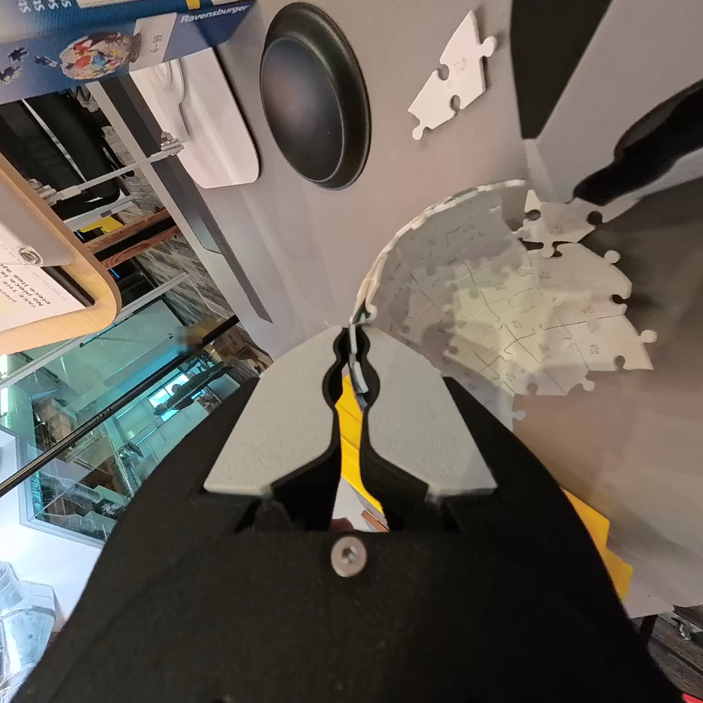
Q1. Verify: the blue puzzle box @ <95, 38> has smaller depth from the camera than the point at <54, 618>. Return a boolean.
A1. True

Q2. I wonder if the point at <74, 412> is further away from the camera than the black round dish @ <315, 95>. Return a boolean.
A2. True

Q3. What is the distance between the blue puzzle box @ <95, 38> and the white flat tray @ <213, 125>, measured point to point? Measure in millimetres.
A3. Somewhere around 144 millimetres.

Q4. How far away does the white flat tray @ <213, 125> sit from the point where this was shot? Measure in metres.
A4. It's roughly 0.264 metres from the lens.

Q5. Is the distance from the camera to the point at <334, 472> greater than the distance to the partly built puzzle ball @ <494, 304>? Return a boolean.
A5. False

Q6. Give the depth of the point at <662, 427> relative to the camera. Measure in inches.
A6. 6.7 inches from the camera.

